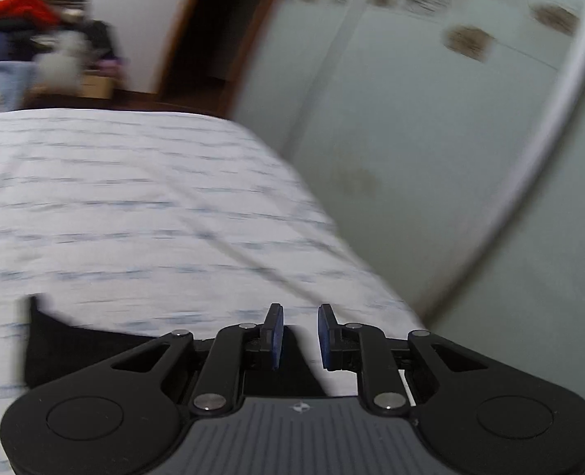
[request] Find the depth of the dark doorway located at (x=217, y=26).
[reply] 288.8cm
[request] Along the viewing direction, how far away is the spot at pixel (x=74, y=46)?
[reply] 142.0cm
[request] How far into the scene is the spot at pixel (x=351, y=401), counting from the camera?
[reply] 6.0cm
[request] What distance separates the frosted sliding wardrobe door located at (x=446, y=149) from the camera?
[reply] 60.4cm
[request] At what distance from the camera does the pants located at (x=78, y=350) appear?
[reply] 20.1cm
[request] How far is the spot at pixel (x=200, y=169) from where the picture was taken?
[reply] 52.6cm
